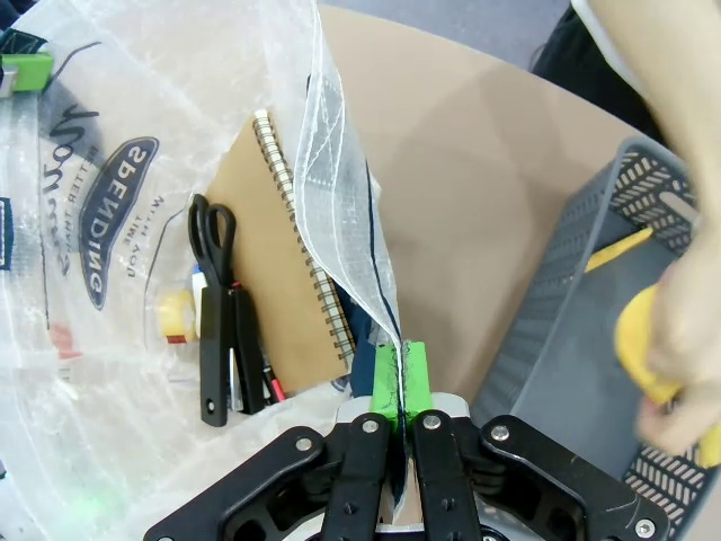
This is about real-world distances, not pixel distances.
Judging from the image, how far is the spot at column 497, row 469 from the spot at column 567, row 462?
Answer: 18 millimeters.
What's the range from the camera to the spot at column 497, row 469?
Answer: 90 millimeters.
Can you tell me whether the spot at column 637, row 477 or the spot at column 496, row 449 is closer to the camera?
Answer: The spot at column 496, row 449.
